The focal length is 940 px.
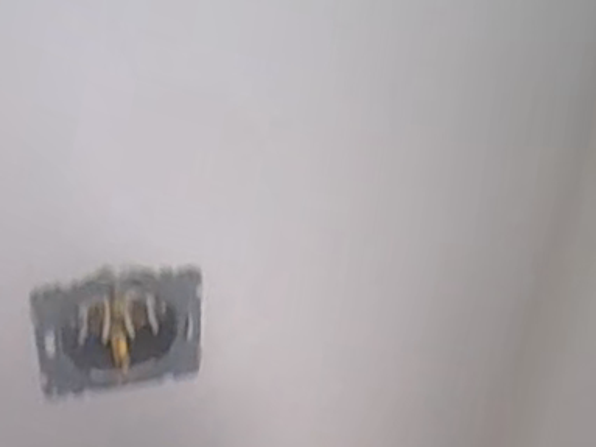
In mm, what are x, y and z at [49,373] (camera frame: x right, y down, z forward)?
(-111, 67, 426)

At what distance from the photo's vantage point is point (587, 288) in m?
0.89

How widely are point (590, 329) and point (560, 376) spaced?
0.173 feet

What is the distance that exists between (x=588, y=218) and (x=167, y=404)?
431mm

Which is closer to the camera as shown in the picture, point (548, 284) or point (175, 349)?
point (175, 349)

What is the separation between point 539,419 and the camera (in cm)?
89.1

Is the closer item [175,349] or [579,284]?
[175,349]

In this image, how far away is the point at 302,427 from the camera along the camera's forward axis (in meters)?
0.97

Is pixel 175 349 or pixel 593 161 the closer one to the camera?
pixel 175 349

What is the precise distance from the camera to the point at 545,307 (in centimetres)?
91.0

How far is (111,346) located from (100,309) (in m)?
0.02

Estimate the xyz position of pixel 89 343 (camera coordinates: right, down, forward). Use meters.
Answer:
(-0.096, 0.055, 0.440)

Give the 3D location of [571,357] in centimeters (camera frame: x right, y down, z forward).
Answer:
(26.1, 12.7, 88.9)

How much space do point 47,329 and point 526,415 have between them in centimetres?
60.8

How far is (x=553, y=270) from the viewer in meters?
0.91

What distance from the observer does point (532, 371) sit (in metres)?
0.91

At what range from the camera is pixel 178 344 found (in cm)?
43.7

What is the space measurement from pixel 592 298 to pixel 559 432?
0.426ft

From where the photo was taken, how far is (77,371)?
43.2 centimetres

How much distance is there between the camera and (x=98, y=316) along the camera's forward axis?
0.43 metres

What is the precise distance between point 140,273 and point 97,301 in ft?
0.13
